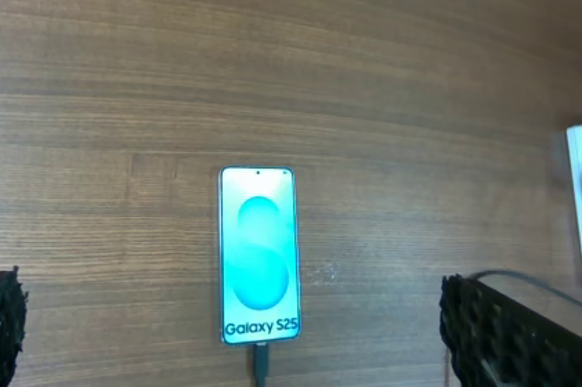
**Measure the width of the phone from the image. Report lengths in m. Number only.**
0.069

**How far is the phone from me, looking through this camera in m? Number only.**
0.394

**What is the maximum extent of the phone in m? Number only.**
0.144

